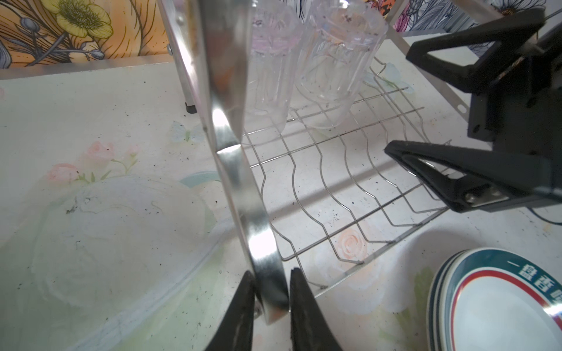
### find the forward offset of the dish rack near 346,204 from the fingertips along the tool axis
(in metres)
About 0.142 metres.

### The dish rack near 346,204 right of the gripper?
Yes.

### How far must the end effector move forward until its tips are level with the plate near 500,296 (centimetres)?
About 7.2 centimetres.

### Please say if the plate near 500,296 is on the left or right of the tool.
Right.

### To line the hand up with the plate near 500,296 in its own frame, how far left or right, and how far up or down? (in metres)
Right: 0.253 metres, down: 0.129 metres.

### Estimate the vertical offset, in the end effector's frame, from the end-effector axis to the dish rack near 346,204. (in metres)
Down: 0.061 metres.

